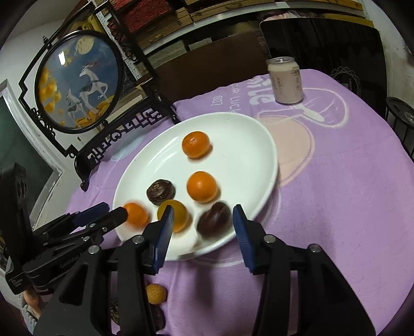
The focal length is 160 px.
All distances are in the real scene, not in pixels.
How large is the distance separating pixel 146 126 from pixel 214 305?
47.0 centimetres

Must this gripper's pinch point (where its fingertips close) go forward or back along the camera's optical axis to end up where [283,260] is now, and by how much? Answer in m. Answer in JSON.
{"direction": "back", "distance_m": 0.070}

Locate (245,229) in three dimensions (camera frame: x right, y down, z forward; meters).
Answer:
(0.024, 0.036, 0.088)

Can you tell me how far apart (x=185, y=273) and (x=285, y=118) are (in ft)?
0.904

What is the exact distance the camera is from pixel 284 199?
0.514 ft

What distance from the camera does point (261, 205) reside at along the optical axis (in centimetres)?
13.1

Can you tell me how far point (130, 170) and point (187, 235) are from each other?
17.7 centimetres

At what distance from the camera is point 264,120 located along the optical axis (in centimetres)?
26.0

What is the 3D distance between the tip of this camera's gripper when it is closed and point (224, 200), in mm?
59

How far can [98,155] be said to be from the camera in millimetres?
445

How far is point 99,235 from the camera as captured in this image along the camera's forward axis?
11.7cm

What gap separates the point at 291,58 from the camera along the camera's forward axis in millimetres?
217

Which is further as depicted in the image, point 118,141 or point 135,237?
point 118,141

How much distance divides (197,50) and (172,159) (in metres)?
0.884

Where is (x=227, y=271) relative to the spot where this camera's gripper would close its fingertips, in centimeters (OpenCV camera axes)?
(2.1, 6.5, 0.3)

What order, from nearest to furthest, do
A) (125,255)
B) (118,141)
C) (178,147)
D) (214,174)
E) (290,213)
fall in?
1. (125,255)
2. (290,213)
3. (214,174)
4. (178,147)
5. (118,141)

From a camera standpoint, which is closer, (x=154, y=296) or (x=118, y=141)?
(x=154, y=296)

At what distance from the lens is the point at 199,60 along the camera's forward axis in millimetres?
840

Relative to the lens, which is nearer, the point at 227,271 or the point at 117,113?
the point at 227,271

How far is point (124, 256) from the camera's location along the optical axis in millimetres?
61

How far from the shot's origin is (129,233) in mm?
183

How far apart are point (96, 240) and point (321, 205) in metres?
0.219

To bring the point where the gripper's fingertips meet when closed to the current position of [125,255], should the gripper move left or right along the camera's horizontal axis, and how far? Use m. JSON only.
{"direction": "left", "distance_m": 0.040}

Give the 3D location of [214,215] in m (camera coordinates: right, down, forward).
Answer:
(0.009, 0.045, 0.148)

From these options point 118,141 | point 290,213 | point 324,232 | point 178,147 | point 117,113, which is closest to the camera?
point 324,232

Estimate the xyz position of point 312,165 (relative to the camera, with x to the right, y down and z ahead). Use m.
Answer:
(0.132, -0.004, 0.163)

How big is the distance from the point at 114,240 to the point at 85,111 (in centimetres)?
36.3
